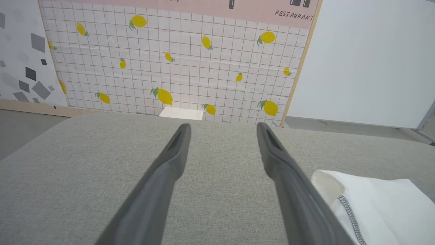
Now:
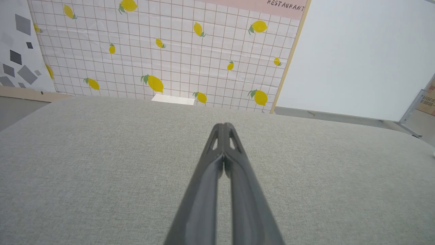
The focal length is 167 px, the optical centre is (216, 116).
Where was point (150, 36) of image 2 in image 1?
[159, 51]
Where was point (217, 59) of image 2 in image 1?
[225, 71]
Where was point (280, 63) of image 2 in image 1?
[290, 73]
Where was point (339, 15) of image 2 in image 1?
[349, 22]
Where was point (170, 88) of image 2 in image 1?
[179, 101]
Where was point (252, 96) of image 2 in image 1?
[262, 106]
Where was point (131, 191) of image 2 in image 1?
hidden
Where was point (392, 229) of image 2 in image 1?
out of view
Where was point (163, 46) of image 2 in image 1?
[173, 60]
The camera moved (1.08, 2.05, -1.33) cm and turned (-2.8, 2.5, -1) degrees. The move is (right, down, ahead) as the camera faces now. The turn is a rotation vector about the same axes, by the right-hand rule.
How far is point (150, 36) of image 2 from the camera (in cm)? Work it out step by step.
Same point in image 1: (159, 51)
Lens distortion: small
Without the rotation = (159, 51) rotated by (2.8, -2.5, 1) degrees = (151, 39)
Shift in y = 39 - 36 = 3 px, too small to triangulate
Estimated depth ≈ 78.8 cm
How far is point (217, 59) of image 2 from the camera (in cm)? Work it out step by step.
Same point in image 1: (225, 71)
Lens distortion: small
Without the rotation = (225, 71) rotated by (2.8, -2.5, 1) degrees = (219, 62)
Shift in y = 62 - 59 = 3 px, too small to triangulate
Estimated depth ≈ 84.9 cm
